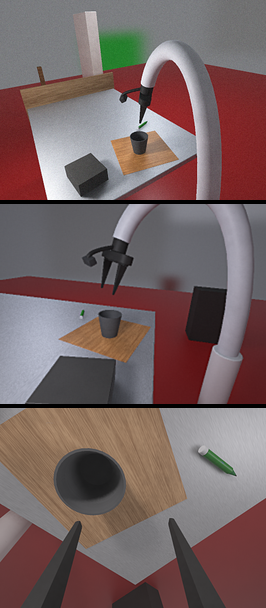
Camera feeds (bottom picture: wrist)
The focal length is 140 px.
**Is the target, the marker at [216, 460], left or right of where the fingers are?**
Right.

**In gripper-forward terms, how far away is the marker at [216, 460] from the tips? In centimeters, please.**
Looks like 17.8 centimeters.

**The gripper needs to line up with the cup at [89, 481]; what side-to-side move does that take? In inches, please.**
Probably 2.8 inches left.

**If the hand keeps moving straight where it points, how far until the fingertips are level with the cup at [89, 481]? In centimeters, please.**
About 15.0 centimeters.

